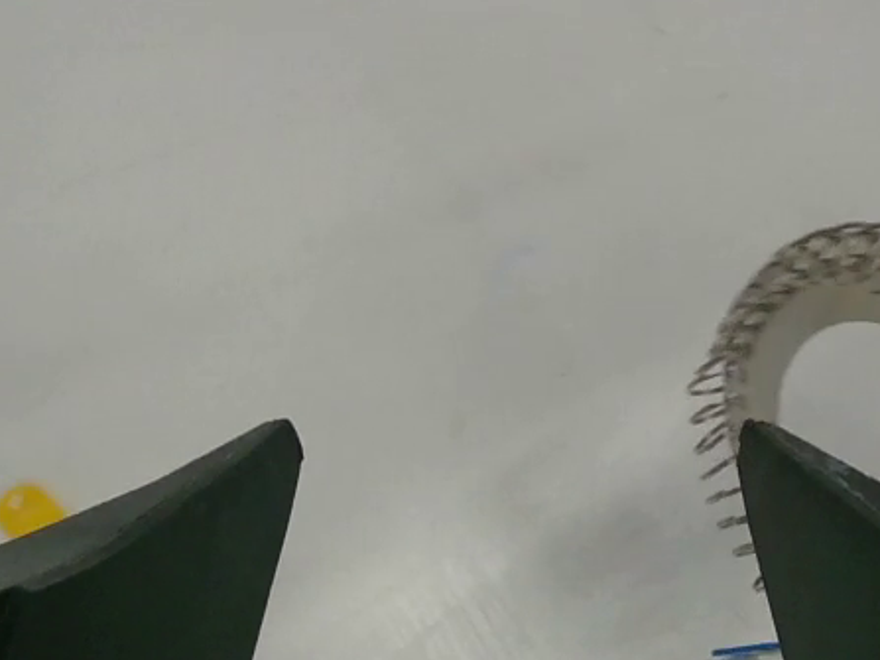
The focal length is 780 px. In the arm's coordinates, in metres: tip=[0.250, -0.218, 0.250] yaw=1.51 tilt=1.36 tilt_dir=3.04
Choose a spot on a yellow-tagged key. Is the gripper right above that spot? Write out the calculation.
Yellow-tagged key: pixel (28, 509)
Spot straight below the gripper: (409, 607)
Offset right in the image ≈ -0.170 m
Offset up in the image ≈ 0.034 m
Image right, in the arm's axes = (cos(yaw), sin(yaw)) = (cos(1.51), sin(1.51)) = (0.061, 0.998)
Image up, in the arm's axes = (-sin(yaw), cos(yaw)) = (-0.998, 0.061)
Move = offset right * image right + offset up * image up = -0.170 * (0.061, 0.998) + 0.034 * (-0.998, 0.061) = (-0.044, -0.168) m
Goal = tip + move = (0.250, -0.218) + (-0.044, -0.168) = (0.206, -0.386) m
Length of the move = sqrt((-0.044)^2 + (-0.168)^2) = 0.174 m
Lined up (within 0.02 m)? 0.174 >= 0.02, so no
